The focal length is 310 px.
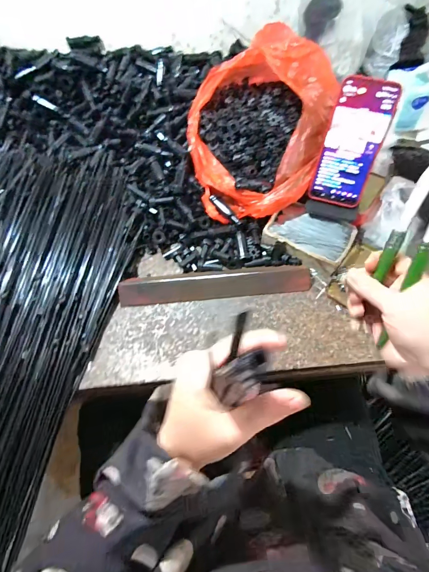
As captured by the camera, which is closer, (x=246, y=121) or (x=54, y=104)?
(x=246, y=121)

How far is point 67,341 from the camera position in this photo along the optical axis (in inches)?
16.71

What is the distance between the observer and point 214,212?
1.613 ft

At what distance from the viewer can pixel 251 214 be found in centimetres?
48.6

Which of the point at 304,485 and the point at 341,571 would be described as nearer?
the point at 341,571

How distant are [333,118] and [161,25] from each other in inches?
18.35

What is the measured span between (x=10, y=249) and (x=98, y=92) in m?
0.385

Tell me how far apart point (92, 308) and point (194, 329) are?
148mm

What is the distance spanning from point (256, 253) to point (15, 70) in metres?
0.597

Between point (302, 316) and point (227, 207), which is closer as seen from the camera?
point (302, 316)

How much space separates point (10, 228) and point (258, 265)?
1.208 ft

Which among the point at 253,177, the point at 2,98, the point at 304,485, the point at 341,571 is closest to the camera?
the point at 341,571

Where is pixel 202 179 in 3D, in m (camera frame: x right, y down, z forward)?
(-0.018, -0.173, 0.499)

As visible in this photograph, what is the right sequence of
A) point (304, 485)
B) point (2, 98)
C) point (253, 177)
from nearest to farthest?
point (304, 485)
point (253, 177)
point (2, 98)

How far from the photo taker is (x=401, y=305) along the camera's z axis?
0.267 metres

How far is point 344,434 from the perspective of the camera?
51.7cm

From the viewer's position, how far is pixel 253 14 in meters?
0.607

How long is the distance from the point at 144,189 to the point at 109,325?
23.0 cm

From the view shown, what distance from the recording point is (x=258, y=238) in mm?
489

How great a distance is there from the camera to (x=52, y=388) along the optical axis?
406 millimetres

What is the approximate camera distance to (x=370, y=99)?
1.318 ft

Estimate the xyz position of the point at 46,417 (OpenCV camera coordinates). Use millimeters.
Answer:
(-211, 165, 397)

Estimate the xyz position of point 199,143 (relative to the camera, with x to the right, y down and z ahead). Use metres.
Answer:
(-0.023, -0.225, 0.484)
